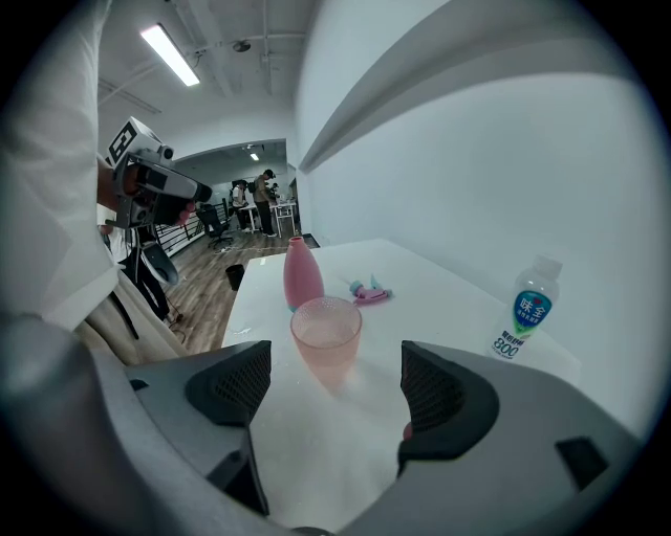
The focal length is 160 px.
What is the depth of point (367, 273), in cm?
45.1
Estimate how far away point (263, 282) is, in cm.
43.7
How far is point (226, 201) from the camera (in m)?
4.161
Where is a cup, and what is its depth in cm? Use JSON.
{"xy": [326, 333], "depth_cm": 21.1}
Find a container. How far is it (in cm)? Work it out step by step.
Position in the image: (303, 271)
Edges: (283, 275), (319, 268)
Span in the image = √((319 − 283)² + (275 − 268)²) = 37 px
Physical span ≈ 7.0 cm
Distance = focal length × physical span ÷ span in the image = 160 × 7.0 ÷ 37 = 30.3 cm
